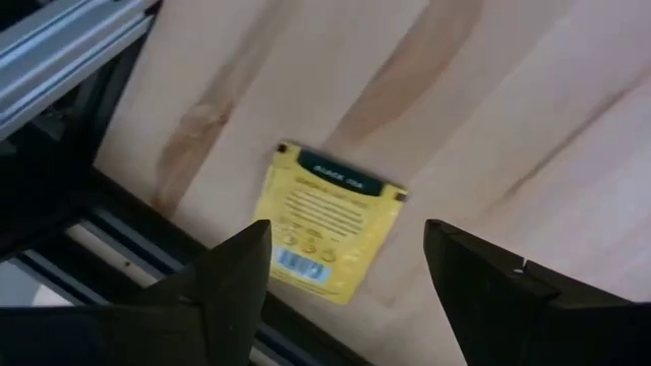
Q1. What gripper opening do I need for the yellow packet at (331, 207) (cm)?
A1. about 6.4 centimeters

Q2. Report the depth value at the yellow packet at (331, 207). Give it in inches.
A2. about 6.3 inches

